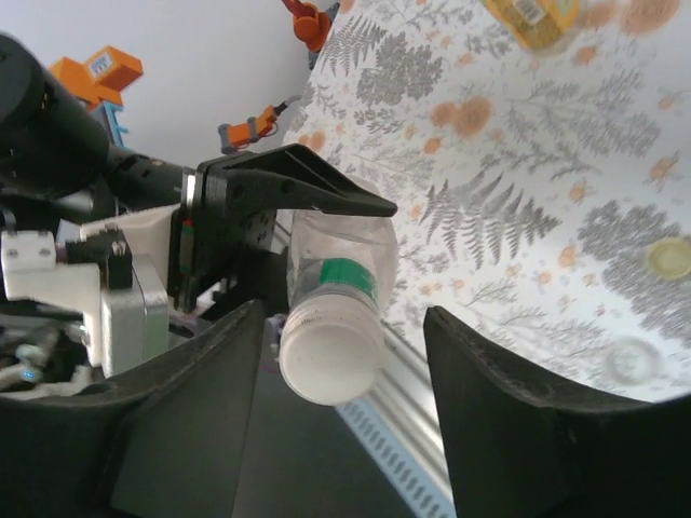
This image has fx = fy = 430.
1. To end up at the loose pale yellow cap at pixel (x=669, y=258), does the white cap at pixel (x=329, y=354) have to move farther from the camera or closer to it?
Farther.
2. Would the loose pale yellow cap at pixel (x=669, y=258) be described as being to the right of the gripper?
Yes.
3. To be placed on the white cap at pixel (x=329, y=354), does the loose pale yellow cap at pixel (x=669, y=258) have to go down or up in the frame?
Down.
4. The white cap at pixel (x=329, y=354) stays put; if you carried the loose pale yellow cap at pixel (x=669, y=258) there, would you move it right or left across the image?
Left.
